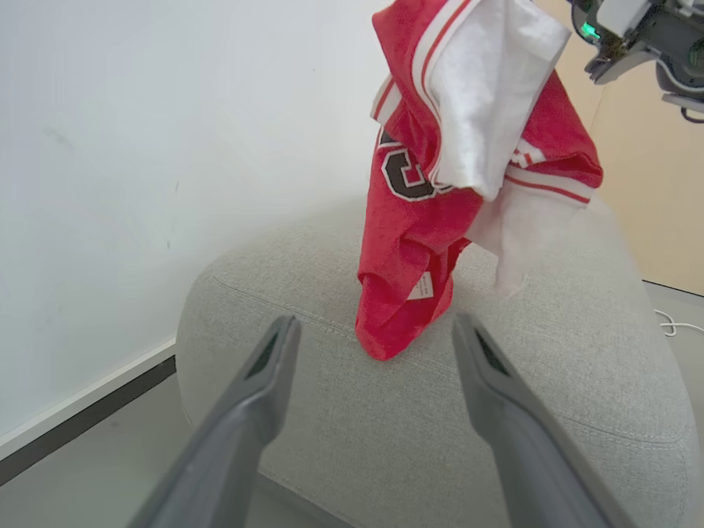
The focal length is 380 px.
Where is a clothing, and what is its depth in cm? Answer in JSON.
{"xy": [485, 177], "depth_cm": 24.1}
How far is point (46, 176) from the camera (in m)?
0.45
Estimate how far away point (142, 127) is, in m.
0.54
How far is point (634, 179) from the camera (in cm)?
133.7
